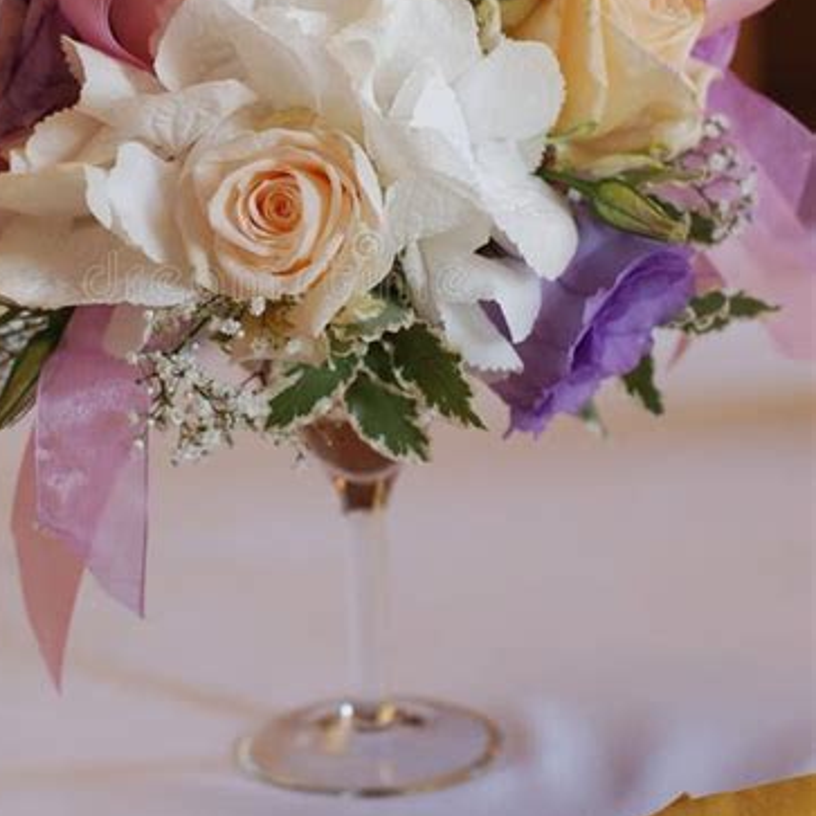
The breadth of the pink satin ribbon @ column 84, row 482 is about 37mm.
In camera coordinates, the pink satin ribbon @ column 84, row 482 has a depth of 1142mm.
